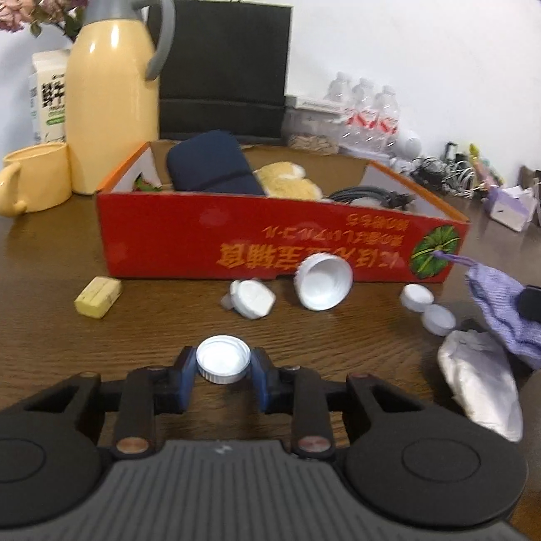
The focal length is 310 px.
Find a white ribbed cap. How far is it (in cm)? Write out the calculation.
Location: (223, 364)
Edges: (216, 384), (228, 335)
Apparent size = sqrt((228 - 216)**2 + (384 - 335)**2) = 50 px
Actual size ~ 2.7 cm
Depth = focal length * actual size / apparent size = 310 * 2.7 / 50 = 16.7 cm
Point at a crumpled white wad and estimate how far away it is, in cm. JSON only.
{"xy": [480, 383], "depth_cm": 13.2}
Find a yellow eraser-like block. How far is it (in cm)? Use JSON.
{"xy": [98, 296], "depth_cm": 20.2}
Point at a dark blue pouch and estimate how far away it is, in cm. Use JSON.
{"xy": [210, 167], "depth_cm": 26.1}
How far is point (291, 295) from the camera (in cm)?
23.5
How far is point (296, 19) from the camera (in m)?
0.481
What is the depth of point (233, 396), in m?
0.158
